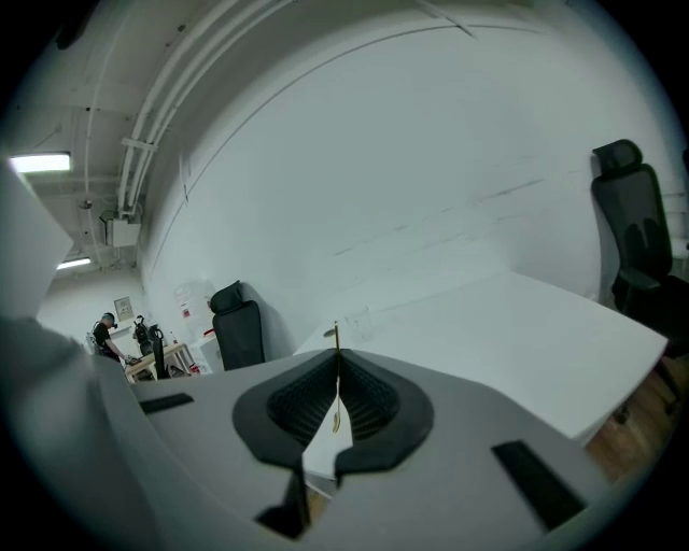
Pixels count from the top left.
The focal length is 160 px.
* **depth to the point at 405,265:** 64 centimeters.
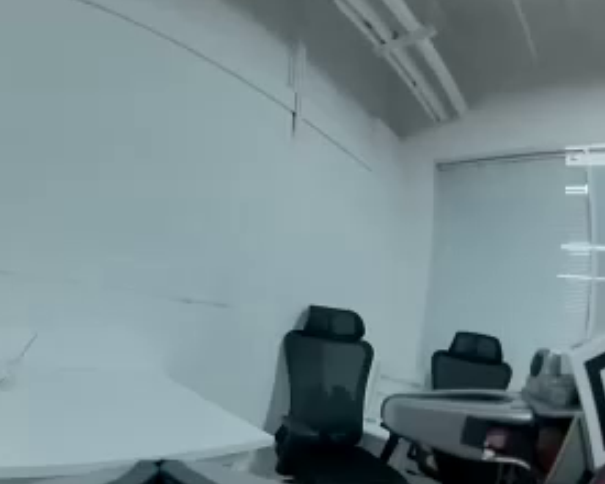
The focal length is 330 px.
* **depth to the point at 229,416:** 88 centimeters.
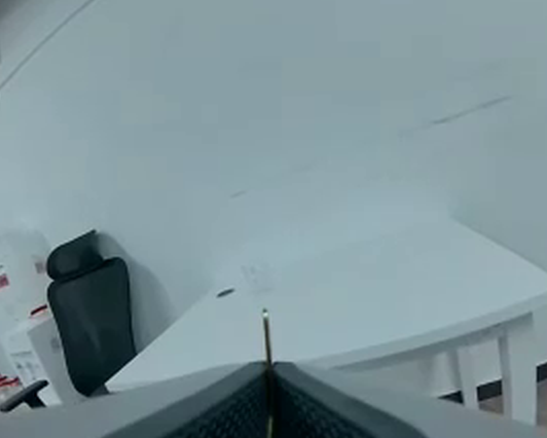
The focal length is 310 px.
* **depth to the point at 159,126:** 117 centimeters.
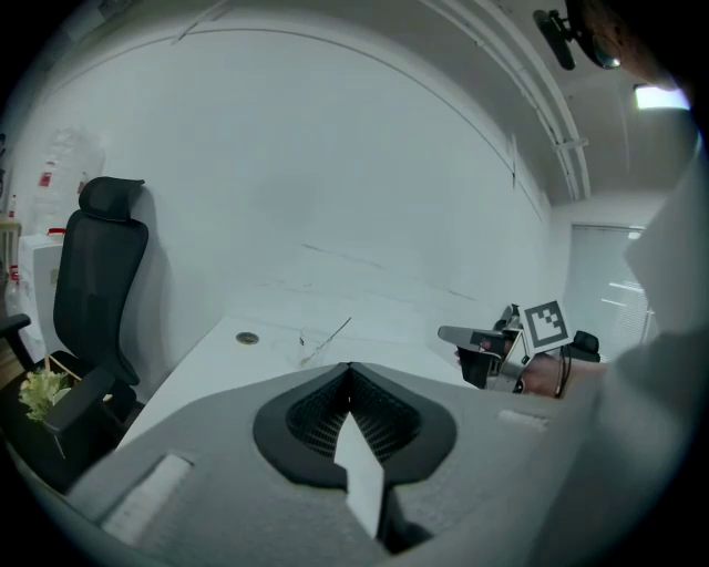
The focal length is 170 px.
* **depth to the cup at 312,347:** 37 centimeters.
